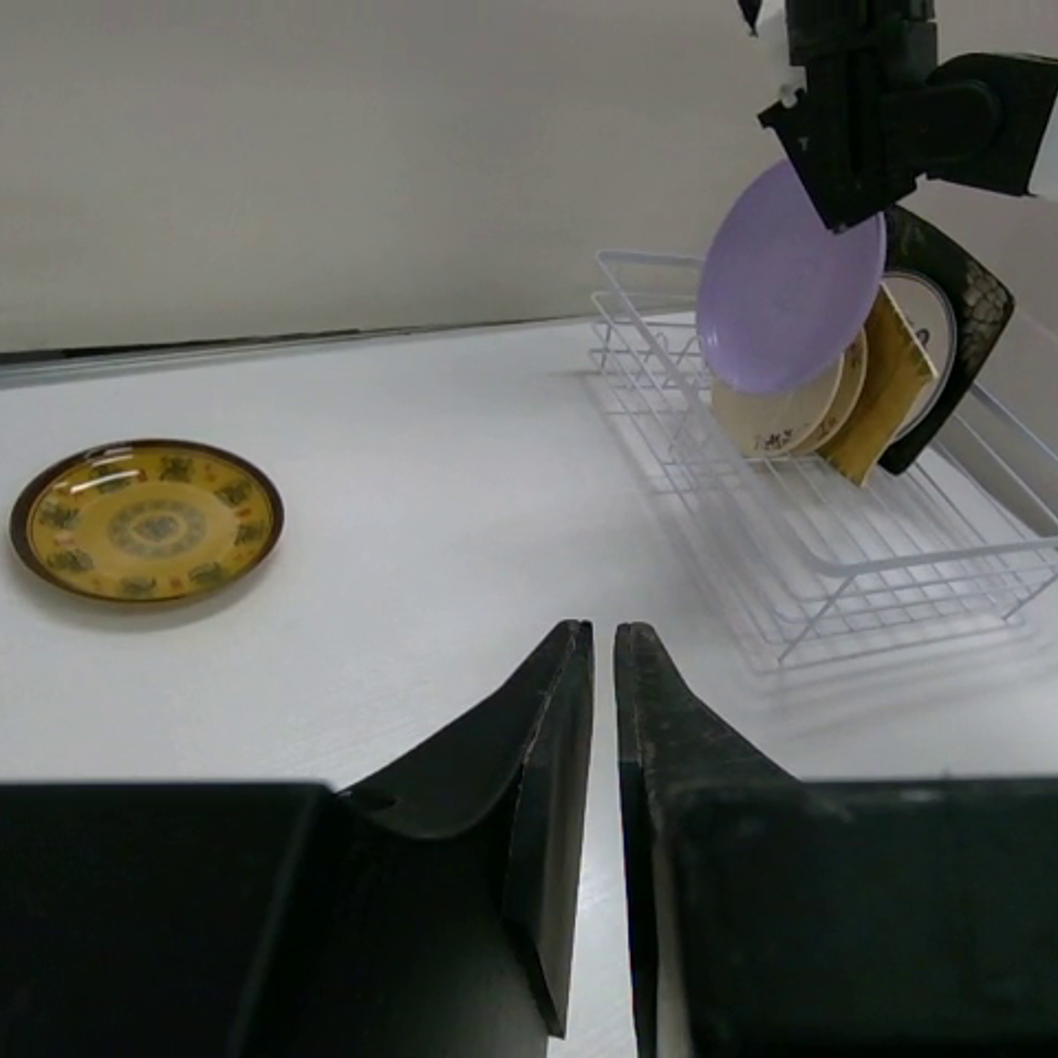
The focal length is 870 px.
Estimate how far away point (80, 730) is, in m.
0.425
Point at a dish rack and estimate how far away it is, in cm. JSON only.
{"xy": [827, 567], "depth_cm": 53.9}
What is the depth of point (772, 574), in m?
0.663
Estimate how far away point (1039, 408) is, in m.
0.849
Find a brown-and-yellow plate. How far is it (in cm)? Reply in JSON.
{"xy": [135, 519], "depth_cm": 52.9}
